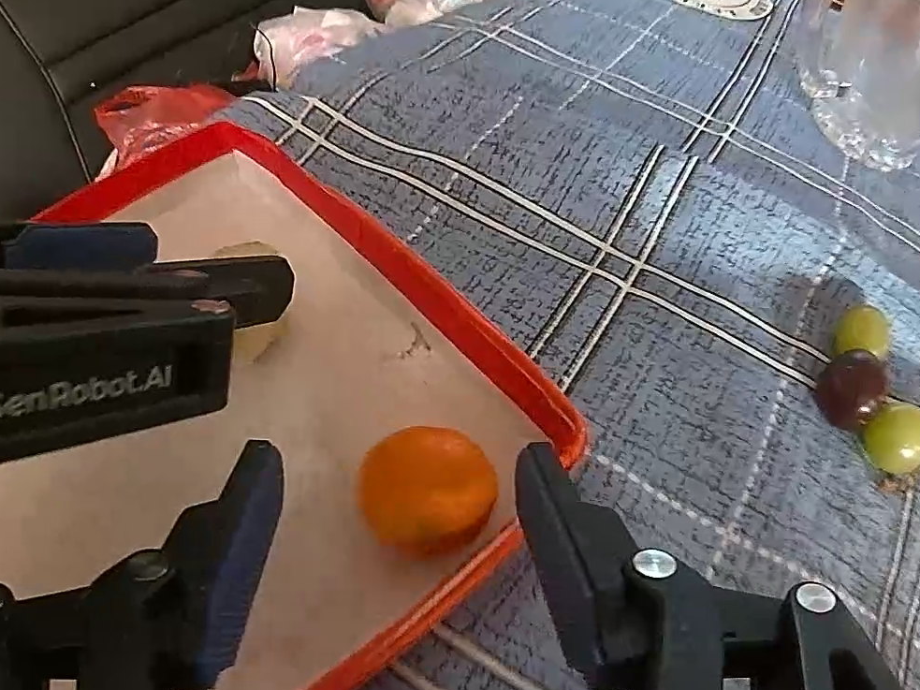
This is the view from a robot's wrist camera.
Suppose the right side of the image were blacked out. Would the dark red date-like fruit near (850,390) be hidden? yes
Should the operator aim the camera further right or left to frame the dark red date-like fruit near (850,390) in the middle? right
